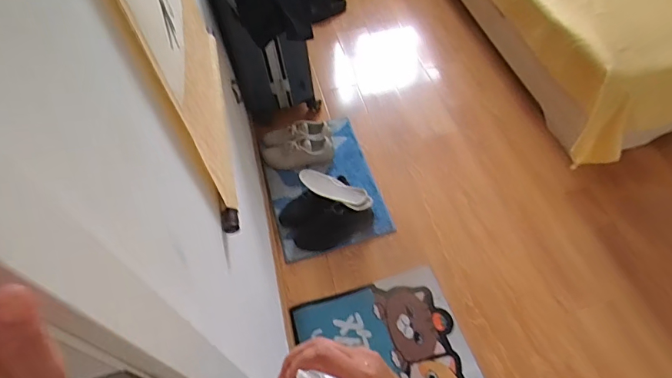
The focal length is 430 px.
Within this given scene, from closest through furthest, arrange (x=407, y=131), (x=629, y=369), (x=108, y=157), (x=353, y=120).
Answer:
1. (x=108, y=157)
2. (x=629, y=369)
3. (x=407, y=131)
4. (x=353, y=120)

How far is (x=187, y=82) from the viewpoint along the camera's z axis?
0.728 m

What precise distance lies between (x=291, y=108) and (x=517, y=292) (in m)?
1.091

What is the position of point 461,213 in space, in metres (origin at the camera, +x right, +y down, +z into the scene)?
(0.455, 0.088, 1.572)

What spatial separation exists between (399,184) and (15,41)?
1467mm

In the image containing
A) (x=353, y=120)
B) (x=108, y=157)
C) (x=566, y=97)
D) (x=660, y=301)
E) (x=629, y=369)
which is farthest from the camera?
(x=353, y=120)

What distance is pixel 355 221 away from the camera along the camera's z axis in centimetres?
155.2

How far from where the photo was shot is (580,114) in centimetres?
154.1

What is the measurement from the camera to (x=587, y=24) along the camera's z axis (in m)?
1.465

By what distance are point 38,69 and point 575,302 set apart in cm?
150.0

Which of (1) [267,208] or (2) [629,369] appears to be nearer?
(2) [629,369]

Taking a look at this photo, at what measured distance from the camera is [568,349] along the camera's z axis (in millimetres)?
1284

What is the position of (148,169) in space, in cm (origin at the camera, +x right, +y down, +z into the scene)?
(-21.0, -2.2, 48.6)

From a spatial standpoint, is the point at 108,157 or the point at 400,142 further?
the point at 400,142

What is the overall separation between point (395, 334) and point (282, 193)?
2.284 feet

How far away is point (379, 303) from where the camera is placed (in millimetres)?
1409

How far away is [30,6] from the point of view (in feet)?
1.004

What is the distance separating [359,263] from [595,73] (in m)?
0.999

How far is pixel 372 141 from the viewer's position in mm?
1823

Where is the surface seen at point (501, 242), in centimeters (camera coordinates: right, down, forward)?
(58.5, 18.9, 153.4)

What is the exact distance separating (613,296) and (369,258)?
79.0cm

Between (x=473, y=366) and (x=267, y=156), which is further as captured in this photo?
(x=267, y=156)

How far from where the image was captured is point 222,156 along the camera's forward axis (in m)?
0.839
